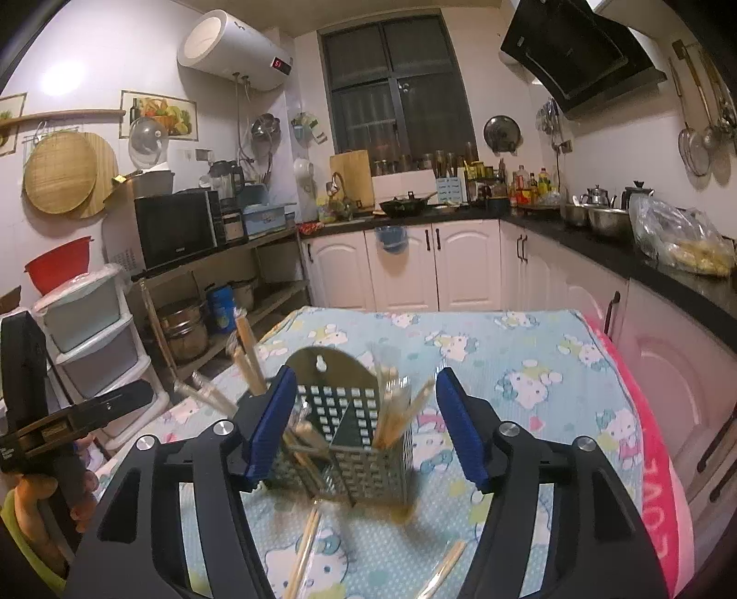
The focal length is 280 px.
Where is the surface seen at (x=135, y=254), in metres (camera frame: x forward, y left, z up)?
(0.734, 0.804, 0.167)

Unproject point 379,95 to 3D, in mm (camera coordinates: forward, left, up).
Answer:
(1954, -111, 1779)

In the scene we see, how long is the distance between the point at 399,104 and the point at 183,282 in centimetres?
208.4

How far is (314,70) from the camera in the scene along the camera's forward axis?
1.822m

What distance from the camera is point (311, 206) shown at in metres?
2.167

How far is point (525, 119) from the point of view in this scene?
158.2cm

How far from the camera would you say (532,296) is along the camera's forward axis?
3.443 feet

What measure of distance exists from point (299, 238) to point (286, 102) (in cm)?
115.6

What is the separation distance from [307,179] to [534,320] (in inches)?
77.77

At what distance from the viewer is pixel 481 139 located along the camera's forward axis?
177.8 centimetres

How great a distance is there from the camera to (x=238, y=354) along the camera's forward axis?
200 millimetres

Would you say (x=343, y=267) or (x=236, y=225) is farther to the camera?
(x=343, y=267)

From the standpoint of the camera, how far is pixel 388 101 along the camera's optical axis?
1.957 metres

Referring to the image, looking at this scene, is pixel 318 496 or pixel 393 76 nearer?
pixel 318 496

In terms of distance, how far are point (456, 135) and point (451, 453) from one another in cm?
226.1

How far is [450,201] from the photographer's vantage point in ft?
6.475

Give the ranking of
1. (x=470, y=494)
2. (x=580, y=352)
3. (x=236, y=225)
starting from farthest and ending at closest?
1. (x=236, y=225)
2. (x=580, y=352)
3. (x=470, y=494)
